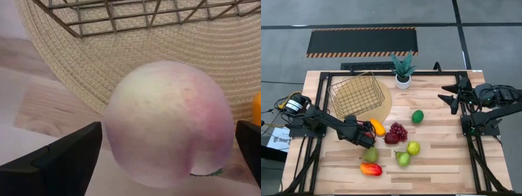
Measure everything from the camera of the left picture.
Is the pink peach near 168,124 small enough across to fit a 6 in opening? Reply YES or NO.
YES.
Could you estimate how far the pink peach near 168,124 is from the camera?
Around 3.8 in.
